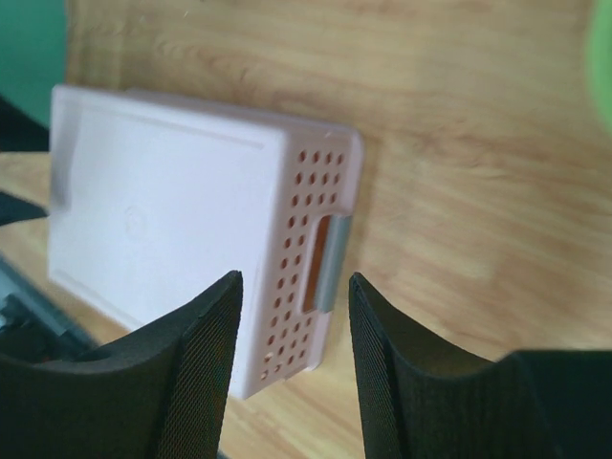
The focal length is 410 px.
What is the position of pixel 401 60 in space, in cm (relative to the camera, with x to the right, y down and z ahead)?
(6.6, -11.8, 28.4)

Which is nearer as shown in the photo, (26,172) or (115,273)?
(115,273)

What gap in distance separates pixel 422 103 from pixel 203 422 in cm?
25.0

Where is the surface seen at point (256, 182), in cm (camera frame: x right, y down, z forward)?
(-3.1, -3.0, 25.9)

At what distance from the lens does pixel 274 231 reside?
260 mm

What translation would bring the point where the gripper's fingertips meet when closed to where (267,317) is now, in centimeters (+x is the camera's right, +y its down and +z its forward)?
(-2.2, 4.1, 13.0)

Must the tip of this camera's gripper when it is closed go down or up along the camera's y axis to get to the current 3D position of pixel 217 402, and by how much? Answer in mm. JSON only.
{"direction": "down", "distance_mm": 26}

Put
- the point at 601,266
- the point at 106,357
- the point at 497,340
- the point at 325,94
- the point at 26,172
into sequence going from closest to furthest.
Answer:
the point at 106,357
the point at 601,266
the point at 497,340
the point at 325,94
the point at 26,172

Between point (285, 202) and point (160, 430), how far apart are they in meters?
0.199

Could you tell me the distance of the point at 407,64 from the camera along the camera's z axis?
11.08 inches

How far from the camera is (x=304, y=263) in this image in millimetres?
295

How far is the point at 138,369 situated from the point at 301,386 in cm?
32.8

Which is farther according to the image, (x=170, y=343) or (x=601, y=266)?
(x=601, y=266)

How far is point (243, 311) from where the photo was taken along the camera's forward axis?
27.6 centimetres

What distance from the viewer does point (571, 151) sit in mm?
237

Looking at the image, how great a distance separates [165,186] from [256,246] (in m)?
0.093

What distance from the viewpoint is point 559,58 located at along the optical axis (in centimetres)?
23.5

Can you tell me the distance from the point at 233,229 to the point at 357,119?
123mm

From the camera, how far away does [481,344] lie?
27.8 cm

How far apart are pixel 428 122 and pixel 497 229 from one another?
0.084m

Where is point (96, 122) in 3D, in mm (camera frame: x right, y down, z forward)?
(-175, -89, 343)

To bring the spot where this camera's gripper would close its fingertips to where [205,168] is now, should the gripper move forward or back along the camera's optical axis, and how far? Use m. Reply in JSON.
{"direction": "forward", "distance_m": 0.132}

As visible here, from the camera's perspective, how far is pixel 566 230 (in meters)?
0.244

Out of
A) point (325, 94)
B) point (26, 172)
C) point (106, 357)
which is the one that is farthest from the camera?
point (26, 172)

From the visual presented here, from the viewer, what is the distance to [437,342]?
0.276 feet

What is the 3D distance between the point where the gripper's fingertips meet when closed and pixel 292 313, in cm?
15.9

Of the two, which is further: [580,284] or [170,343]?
[580,284]
